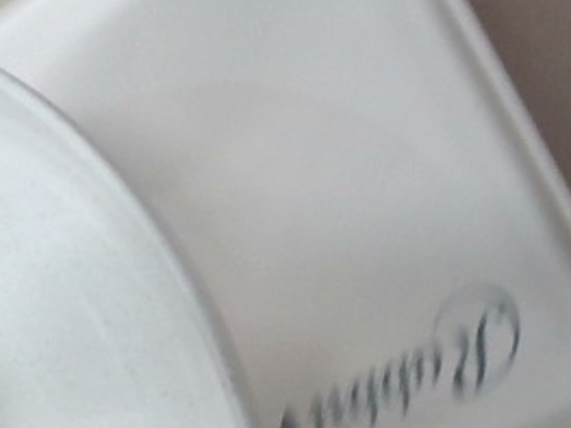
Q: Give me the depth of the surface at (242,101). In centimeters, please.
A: Around 25.7 centimeters
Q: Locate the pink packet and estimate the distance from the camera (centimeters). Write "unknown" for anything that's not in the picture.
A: unknown
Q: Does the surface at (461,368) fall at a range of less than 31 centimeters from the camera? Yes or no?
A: Yes
